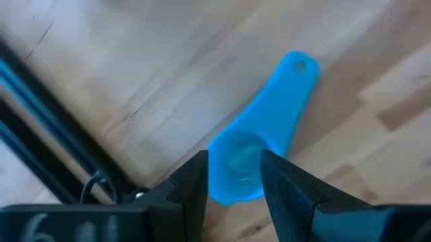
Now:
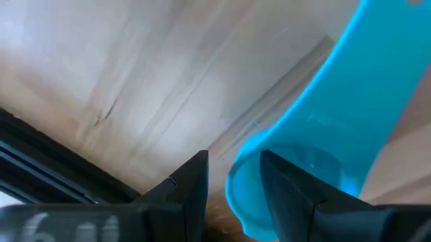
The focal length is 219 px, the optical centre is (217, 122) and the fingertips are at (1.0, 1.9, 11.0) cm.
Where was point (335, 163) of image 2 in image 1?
[264, 144]
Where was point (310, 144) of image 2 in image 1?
[252, 133]
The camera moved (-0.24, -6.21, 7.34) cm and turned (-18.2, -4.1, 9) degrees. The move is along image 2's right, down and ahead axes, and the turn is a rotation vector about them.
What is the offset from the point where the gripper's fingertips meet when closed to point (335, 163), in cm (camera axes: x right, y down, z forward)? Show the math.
Match in image 1: (264, 144)
Lens distortion: small
Without the rotation = (264, 144) rotated by (18.2, 4.1, -9) degrees = (279, 64)
Shift in y = 64 − 163 = -99 px
Pixels from centre = 64 − 122 = -58 px
Depth = (focal length × move down − pixels from centre × move ahead) ÷ shift = (219 × (-6.21) − (-58) × 7.34) ÷ (-99) = (-1359.99 − (-425.72)) ÷ (-99) = -934.27 ÷ (-99) = 9.4 cm
Right of the camera = (x − centre x) × depth ÷ focal length = (335 − 217) × 9.4 ÷ 219 = 5.1 cm
Down from the camera = (y − centre y) × depth ÷ focal length = (163 − 122) × 9.4 ÷ 219 = 1.8 cm
From the fingertips = (right, down, depth) − fingertips = (5.1, 1.8, 9.4) − (1.0, 1.9, 11.0) = (4.1, -0.1, -1.6) cm
Would the fingertips close on that exact spot? maybe
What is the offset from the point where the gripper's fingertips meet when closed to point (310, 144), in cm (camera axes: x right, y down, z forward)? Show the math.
Match in image 1: (252, 133)
Lens distortion: small
Without the rotation = (252, 133) rotated by (18.2, 4.1, -9) degrees = (266, 55)
Shift in y = 55 − 144 = -89 px
Pixels from centre = 55 − 122 = -67 px
Depth = (focal length × move down − pixels from centre × move ahead) ÷ shift = (219 × (-6.21) − (-67) × 7.34) ÷ (-89) = (-1359.99 − (-491.78)) ÷ (-89) = -868.21 ÷ (-89) = 9.8 cm
Right of the camera = (x − centre x) × depth ÷ focal length = (310 − 217) × 9.8 ÷ 219 = 4.2 cm
Down from the camera = (y − centre y) × depth ÷ focal length = (144 − 122) × 9.8 ÷ 219 = 1.0 cm
From the fingertips = (right, down, depth) − fingertips = (4.2, 1.0, 9.8) − (1.0, 1.9, 11.0) = (3.2, -0.9, -1.2) cm
Would the fingertips close on that exact spot? maybe
